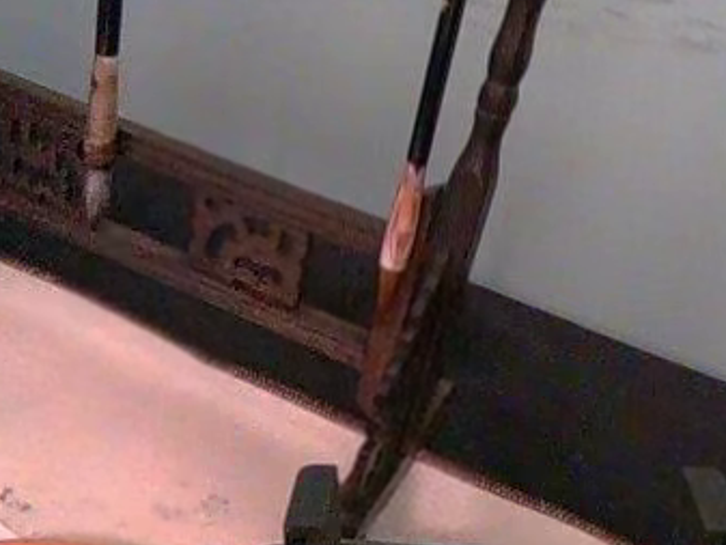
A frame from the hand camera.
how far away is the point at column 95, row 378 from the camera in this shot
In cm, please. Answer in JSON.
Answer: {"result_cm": 36.4}
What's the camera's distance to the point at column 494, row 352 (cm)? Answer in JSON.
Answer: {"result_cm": 43.2}
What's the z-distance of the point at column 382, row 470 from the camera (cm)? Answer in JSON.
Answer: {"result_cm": 30.6}
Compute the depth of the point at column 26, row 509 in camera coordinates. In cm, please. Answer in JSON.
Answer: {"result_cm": 30.6}
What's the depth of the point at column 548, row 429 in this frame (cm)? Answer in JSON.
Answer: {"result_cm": 38.3}
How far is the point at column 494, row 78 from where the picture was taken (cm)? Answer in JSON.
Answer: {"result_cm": 25.3}
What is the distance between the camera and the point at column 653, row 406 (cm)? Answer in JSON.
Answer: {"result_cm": 41.1}
